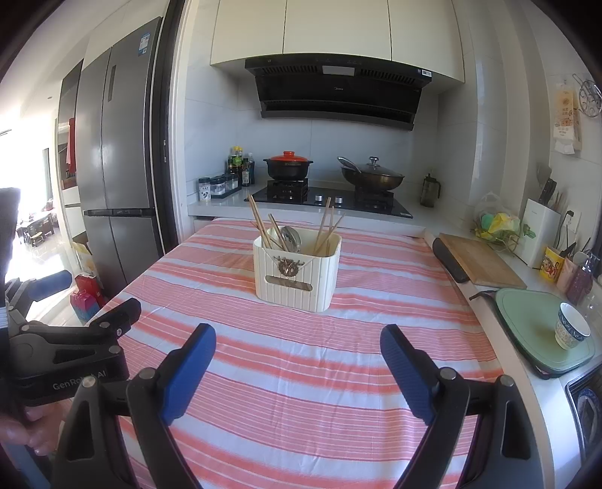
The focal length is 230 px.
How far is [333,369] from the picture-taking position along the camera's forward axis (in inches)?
13.07

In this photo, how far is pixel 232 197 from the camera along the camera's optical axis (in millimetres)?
1075

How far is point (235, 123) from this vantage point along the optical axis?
1251 mm

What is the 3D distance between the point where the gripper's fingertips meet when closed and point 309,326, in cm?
30.3

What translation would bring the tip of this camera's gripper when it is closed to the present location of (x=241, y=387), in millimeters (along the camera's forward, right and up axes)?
(166, -83, -149)

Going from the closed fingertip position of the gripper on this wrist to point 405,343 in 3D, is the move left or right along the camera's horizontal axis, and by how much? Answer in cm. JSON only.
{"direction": "right", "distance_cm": 5.1}

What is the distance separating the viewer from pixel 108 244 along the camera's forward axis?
1120 millimetres

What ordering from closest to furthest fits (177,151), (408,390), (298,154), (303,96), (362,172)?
(408,390) → (177,151) → (362,172) → (303,96) → (298,154)

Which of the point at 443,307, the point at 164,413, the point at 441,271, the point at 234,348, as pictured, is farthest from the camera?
the point at 441,271

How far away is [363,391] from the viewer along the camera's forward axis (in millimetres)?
294

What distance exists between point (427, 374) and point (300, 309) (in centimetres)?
39.4

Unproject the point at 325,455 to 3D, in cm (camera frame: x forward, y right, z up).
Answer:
(20.5, 3.5, -23.8)

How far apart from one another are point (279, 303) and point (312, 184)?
3.519 feet

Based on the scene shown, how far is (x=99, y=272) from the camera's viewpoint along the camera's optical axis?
1.286 m

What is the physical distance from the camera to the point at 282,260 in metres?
0.420

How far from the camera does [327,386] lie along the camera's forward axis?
0.305m

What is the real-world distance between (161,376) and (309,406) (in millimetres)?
266

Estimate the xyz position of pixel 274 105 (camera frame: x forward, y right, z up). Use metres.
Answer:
(1.100, -0.127, 0.878)

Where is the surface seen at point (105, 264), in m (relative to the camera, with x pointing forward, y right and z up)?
(1.219, -1.355, -0.032)

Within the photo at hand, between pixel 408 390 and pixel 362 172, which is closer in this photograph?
pixel 408 390

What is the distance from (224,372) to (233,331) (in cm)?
9.3

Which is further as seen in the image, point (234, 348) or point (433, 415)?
point (234, 348)

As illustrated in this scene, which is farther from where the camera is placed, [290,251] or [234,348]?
[290,251]

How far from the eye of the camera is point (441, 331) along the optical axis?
39.2cm

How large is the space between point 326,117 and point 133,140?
1.027 meters

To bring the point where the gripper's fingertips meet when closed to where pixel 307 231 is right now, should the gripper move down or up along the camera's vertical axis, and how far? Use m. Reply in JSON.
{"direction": "up", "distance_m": 0.102}

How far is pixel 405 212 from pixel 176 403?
1079 mm
